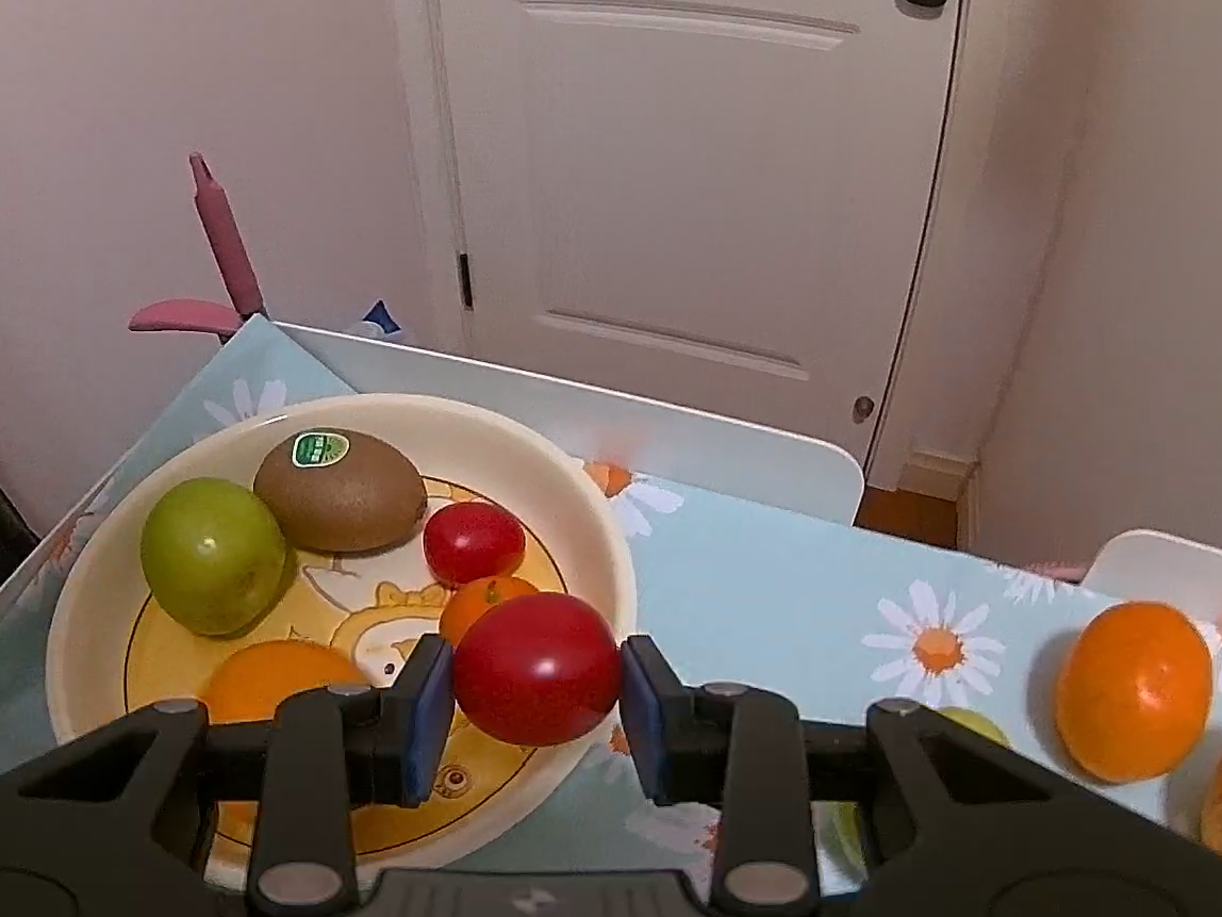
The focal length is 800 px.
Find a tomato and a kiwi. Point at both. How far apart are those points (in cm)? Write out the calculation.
Tomato: at (540, 664), depth ≈ 12.8 cm
Kiwi: at (339, 490), depth ≈ 27.6 cm
Gap across the image ≈ 7.3 cm
Depth gap = 27.6 - 12.8 = 14.8 cm
Distance = √(gap across the image² + depth gap²) = √(7.3² + 14.8²) = 16.5 cm
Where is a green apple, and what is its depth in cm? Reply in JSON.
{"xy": [214, 553], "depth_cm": 24.3}
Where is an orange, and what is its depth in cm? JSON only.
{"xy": [1132, 702], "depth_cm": 18.6}
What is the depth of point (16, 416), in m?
0.689
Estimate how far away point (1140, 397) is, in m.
0.572
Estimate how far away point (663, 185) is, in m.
1.148
